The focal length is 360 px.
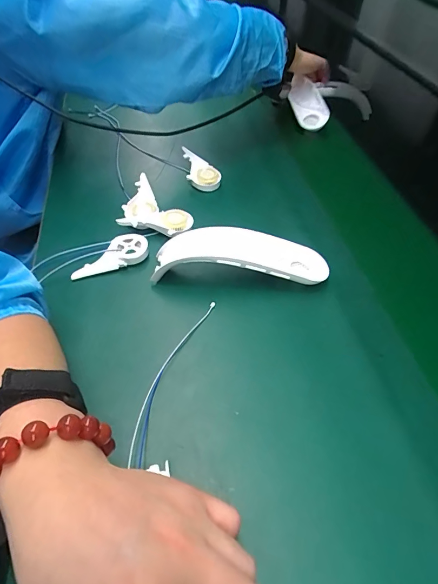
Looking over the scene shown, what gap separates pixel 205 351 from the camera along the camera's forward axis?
14.25 inches

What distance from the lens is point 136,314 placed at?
0.40m

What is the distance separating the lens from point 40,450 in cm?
19.6

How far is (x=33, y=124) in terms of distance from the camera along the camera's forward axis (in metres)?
0.53

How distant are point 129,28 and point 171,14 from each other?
0.173 ft

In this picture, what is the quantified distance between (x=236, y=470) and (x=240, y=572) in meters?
0.12

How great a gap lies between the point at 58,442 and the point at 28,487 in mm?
26

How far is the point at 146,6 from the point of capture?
0.41m

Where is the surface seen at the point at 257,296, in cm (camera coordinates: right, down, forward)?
(4.3, 0.4, 39.5)

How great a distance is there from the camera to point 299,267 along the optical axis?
420 millimetres

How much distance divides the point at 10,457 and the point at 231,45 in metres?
0.53

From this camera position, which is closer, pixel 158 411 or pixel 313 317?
pixel 158 411

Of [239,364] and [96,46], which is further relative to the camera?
[96,46]

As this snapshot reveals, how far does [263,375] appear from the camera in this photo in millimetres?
349

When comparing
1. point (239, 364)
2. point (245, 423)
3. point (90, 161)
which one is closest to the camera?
point (245, 423)

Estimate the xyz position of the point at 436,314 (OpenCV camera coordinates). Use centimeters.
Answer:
(27.4, 2.9, 44.9)

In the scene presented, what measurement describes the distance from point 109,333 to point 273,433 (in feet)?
0.64

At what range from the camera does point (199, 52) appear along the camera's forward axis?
455mm

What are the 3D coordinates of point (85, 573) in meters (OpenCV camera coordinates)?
(-0.058, 0.122, 0.154)

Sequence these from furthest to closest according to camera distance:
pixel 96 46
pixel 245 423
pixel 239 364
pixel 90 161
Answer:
pixel 90 161 → pixel 96 46 → pixel 239 364 → pixel 245 423

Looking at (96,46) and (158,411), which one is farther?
(96,46)

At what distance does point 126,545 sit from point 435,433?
0.843ft

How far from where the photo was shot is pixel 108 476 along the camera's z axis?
0.20 meters
